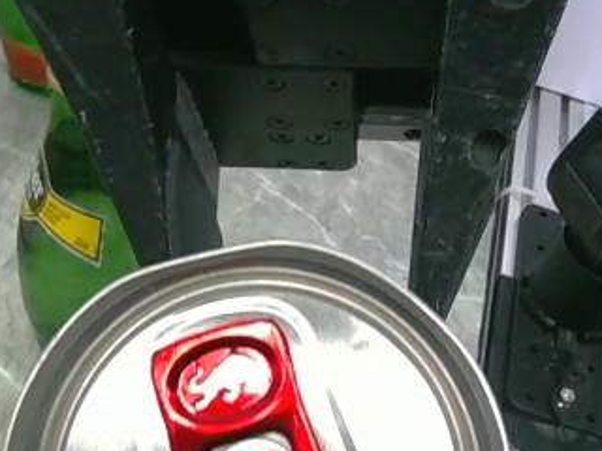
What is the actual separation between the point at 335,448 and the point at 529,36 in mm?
86

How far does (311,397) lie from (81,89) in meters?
0.094

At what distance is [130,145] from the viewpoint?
15.4 centimetres

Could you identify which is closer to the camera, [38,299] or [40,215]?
[40,215]

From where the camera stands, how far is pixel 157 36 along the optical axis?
0.153 meters

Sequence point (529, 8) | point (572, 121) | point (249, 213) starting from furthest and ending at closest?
1. point (572, 121)
2. point (249, 213)
3. point (529, 8)

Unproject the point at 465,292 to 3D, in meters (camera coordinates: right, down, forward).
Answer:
(0.115, 0.047, 0.511)

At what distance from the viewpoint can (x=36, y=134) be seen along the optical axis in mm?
533

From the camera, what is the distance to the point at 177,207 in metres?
0.164

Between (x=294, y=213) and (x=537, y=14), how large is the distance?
1.330ft

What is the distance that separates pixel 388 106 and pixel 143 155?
7.0 centimetres

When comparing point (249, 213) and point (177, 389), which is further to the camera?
point (249, 213)

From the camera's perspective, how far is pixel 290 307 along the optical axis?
83mm

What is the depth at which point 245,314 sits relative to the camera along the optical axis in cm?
8.2

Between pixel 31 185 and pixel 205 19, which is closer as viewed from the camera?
pixel 205 19

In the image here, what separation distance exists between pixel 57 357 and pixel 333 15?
0.329 feet

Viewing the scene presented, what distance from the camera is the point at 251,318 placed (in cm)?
8.2

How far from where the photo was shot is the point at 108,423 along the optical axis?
0.257 ft

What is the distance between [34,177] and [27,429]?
10.83 inches

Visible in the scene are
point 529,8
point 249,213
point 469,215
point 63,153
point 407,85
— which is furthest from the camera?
point 249,213

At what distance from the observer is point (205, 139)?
198mm

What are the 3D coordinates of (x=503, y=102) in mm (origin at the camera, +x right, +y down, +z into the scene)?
(38, -23, 141)

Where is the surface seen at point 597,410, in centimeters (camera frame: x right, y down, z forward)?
(18.6, 11.6, 44.6)
